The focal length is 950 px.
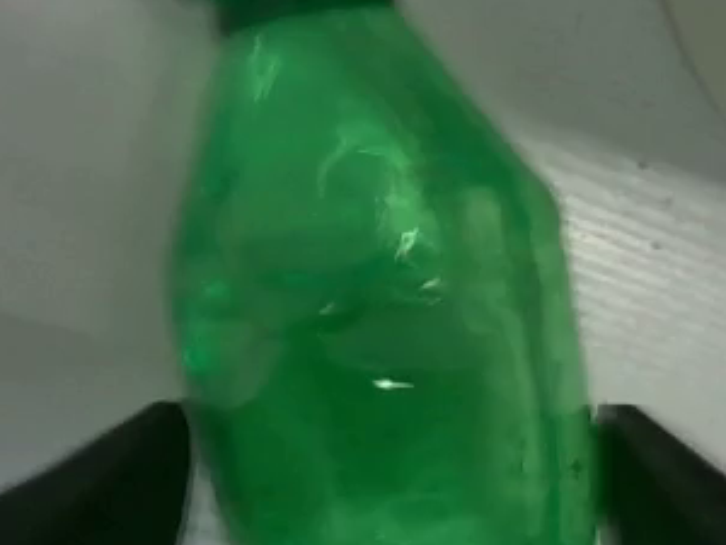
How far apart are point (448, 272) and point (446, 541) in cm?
3.8

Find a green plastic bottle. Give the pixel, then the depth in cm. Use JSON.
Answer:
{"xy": [388, 526], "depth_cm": 12.9}

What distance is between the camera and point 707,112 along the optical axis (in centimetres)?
18.2

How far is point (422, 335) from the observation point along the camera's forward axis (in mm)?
124

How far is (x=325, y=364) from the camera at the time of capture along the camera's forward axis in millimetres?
126

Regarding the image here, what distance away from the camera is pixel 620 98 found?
179 millimetres

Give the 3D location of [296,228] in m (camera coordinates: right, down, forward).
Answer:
(-0.008, -0.006, 0.126)

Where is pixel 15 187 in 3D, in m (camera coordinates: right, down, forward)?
(-0.056, -0.014, 0.159)

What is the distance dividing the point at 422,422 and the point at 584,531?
1.31 inches

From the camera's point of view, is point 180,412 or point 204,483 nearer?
point 180,412

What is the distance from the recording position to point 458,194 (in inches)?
4.90

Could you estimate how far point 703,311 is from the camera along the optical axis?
0.628 feet

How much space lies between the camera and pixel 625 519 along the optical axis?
121 mm

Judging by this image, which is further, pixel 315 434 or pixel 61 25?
pixel 61 25

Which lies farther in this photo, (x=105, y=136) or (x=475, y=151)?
(x=105, y=136)

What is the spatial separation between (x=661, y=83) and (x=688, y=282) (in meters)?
0.040

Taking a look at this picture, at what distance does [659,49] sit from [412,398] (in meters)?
0.093

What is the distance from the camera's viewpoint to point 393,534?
129mm
